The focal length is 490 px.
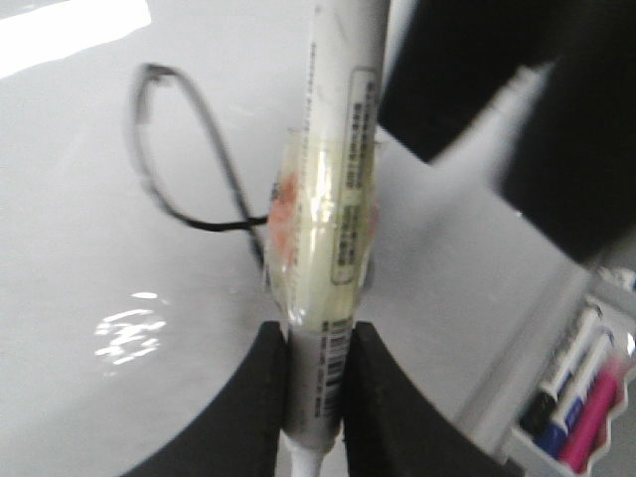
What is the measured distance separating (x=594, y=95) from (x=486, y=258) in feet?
0.431

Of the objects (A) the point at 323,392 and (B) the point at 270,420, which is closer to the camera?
(B) the point at 270,420

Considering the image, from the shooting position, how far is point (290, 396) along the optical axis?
4.08 inches

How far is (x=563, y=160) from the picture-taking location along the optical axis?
0.362ft

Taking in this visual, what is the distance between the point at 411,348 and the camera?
190 mm

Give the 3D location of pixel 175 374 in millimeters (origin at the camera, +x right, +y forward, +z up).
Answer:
(-45, 153, -48)

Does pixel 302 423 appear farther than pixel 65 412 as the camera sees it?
No

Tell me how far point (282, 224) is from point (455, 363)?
0.124 m

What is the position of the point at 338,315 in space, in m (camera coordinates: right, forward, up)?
(0.004, 0.099, -0.020)

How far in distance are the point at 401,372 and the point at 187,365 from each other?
88 millimetres

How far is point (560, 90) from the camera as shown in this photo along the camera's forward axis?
107mm

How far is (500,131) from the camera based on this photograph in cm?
25.6

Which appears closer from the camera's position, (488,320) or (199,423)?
(199,423)

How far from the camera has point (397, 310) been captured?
0.190m

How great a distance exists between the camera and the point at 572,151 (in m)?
0.109

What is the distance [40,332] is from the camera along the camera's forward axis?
0.138 meters

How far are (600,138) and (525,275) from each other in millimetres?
151

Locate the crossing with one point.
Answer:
[184, 148]
